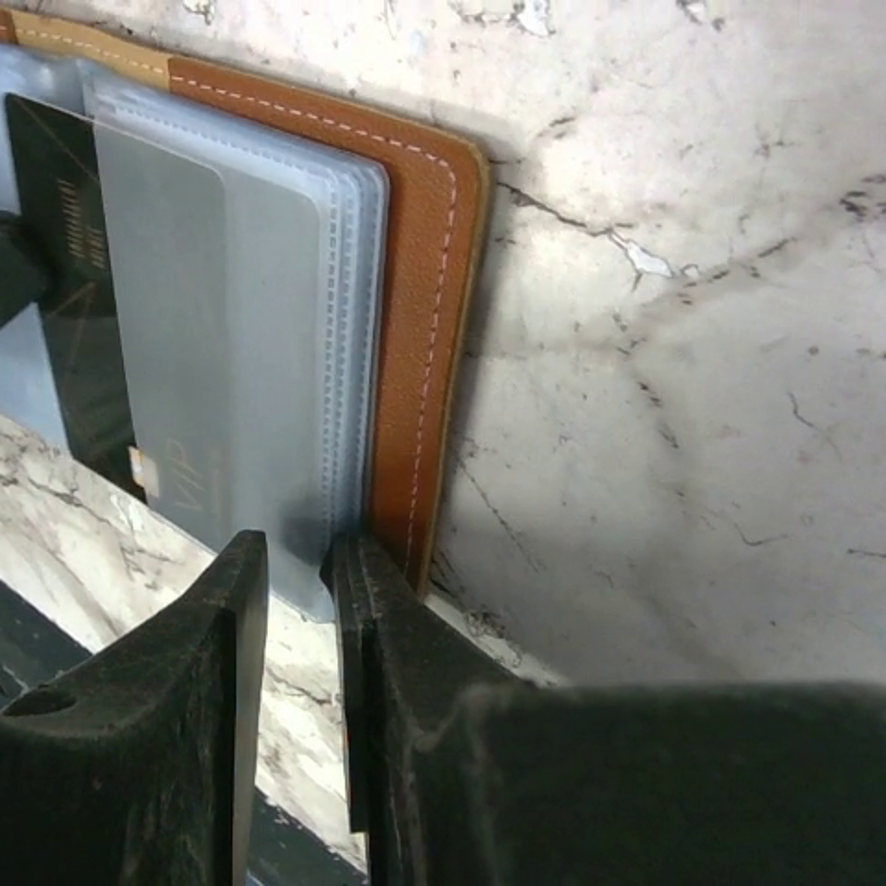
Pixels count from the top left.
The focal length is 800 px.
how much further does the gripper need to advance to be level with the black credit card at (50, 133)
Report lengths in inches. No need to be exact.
2 in

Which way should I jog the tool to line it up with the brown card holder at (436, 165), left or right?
Right

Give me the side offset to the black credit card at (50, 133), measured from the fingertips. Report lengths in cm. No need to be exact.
Left: 4 cm

